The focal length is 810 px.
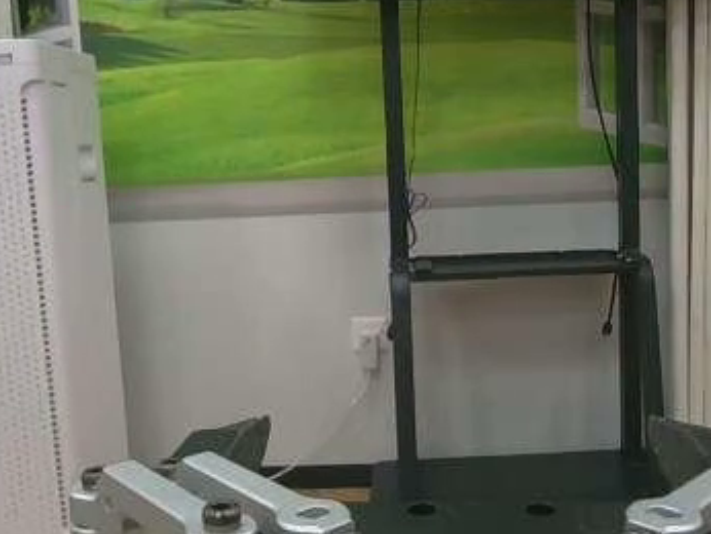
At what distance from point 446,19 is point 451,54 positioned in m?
0.080

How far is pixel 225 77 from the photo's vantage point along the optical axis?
192.5 cm

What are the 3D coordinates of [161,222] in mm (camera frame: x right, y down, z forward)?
(-467, -109, 1998)

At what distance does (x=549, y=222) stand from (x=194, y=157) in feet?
2.843

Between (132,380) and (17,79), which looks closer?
(17,79)

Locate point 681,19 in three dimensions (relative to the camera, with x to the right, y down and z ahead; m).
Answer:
(0.704, -0.536, 1.672)

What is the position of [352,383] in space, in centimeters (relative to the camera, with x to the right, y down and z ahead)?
(-0.4, 28.7, 201.1)

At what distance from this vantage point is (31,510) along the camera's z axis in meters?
1.561

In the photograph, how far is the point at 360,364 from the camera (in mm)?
2002

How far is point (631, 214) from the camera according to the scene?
175.7 cm

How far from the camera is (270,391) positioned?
6.685 ft

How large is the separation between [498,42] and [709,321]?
80.1cm

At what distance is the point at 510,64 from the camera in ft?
6.070

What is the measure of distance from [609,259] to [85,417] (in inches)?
44.37

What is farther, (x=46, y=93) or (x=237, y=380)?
(x=237, y=380)

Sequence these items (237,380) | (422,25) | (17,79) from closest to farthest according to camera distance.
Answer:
(17,79) → (422,25) → (237,380)

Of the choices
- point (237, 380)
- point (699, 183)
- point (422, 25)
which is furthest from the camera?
point (237, 380)

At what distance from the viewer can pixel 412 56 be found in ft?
6.136

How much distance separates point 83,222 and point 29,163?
195 mm

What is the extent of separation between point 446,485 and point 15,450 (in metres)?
0.890

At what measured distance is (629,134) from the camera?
1.730m

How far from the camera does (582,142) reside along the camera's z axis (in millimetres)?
1862

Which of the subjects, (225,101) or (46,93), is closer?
(46,93)
